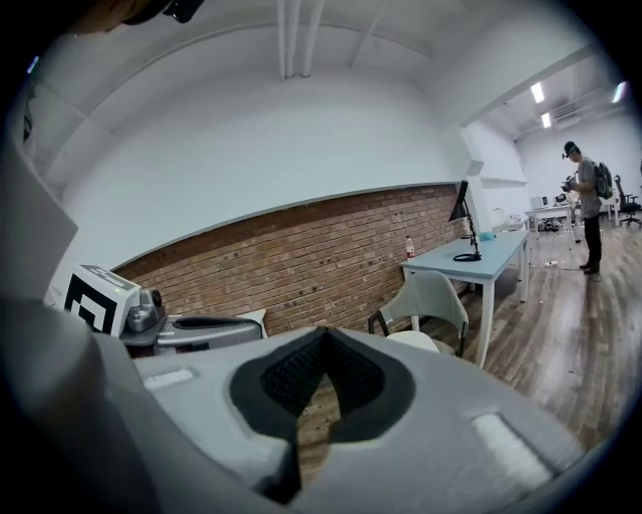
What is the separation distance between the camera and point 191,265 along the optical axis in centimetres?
94.7

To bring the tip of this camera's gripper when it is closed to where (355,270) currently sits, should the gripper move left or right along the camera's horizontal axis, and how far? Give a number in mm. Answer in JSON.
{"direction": "right", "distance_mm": 265}

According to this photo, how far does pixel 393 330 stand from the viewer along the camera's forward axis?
1.287 meters

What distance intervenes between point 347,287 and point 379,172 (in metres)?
0.983

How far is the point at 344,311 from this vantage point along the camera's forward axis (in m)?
1.187

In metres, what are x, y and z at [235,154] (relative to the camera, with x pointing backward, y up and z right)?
(-0.886, 0.708, -0.637)

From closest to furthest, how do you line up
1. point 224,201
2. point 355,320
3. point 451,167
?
point 224,201 < point 355,320 < point 451,167

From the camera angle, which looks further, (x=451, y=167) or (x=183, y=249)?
(x=451, y=167)

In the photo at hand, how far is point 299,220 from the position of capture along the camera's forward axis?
111.8 cm

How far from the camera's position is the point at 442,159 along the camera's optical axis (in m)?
1.309

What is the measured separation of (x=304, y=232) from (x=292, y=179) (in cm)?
39.2

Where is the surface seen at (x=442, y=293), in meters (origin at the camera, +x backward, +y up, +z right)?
(-0.688, -0.225, 0.650)

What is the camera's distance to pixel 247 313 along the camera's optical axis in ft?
3.388

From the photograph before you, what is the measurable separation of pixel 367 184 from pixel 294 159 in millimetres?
581

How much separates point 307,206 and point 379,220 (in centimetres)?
62.8

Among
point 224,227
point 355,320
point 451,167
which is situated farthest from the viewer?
point 451,167

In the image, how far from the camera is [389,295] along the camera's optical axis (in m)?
1.272

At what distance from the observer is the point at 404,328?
4.312 feet

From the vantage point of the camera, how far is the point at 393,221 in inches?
50.67

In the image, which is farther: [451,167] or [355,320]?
[451,167]

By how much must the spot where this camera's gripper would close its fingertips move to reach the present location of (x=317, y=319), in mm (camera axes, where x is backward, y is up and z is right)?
(-1035, -481, -43)

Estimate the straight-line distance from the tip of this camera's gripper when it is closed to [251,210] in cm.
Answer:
99.9

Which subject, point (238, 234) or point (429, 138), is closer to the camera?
point (238, 234)

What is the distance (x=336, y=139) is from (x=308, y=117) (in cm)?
30.2

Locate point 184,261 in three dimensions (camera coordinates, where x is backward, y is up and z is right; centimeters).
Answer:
(-93.3, -7.1, -108.9)

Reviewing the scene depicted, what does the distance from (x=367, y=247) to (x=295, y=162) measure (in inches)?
34.07

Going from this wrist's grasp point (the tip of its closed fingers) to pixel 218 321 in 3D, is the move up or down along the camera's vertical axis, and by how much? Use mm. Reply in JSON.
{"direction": "down", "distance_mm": 27}
